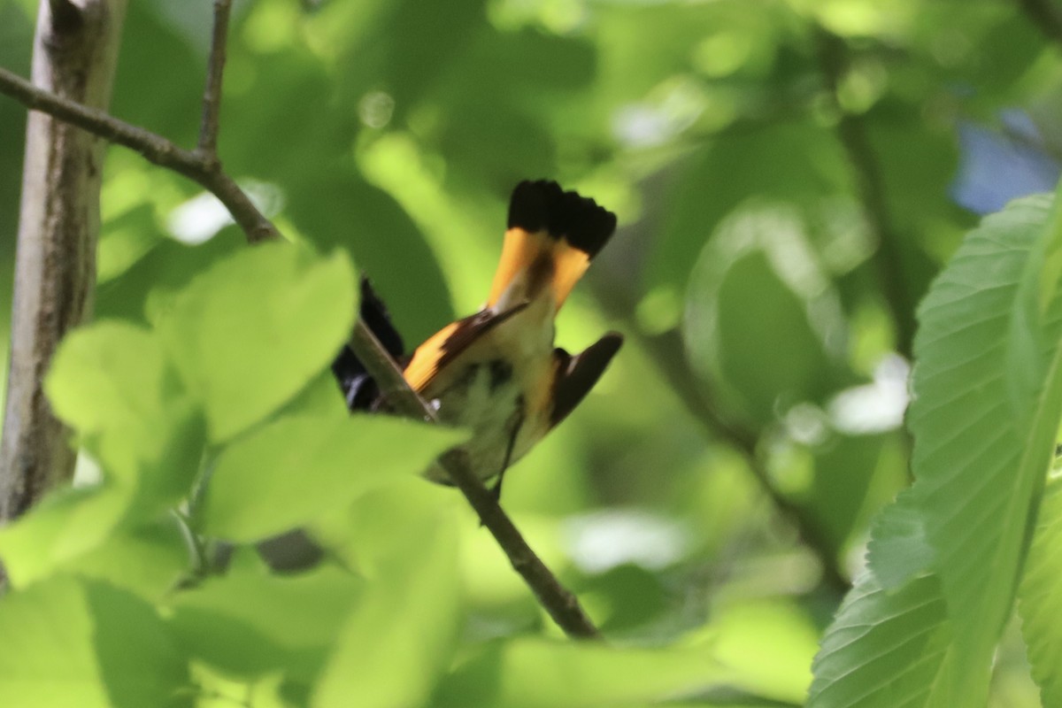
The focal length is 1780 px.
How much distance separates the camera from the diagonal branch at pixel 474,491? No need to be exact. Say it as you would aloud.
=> four hundred eighty-one millimetres
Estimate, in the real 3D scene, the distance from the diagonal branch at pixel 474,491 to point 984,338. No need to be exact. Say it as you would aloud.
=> one hundred forty-four millimetres
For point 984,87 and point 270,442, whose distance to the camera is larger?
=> point 984,87
